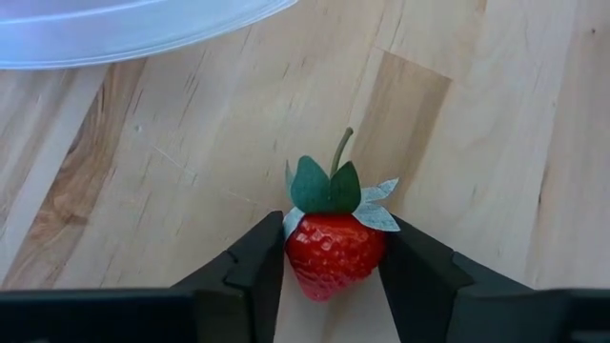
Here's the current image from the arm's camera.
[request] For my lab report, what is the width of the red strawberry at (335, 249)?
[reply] That'd be about 2.5 cm.
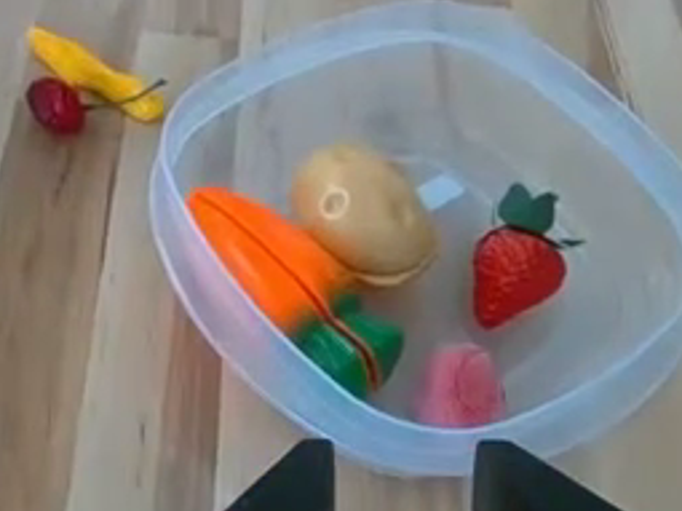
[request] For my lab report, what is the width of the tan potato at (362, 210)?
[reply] That'd be about 3.6 cm.
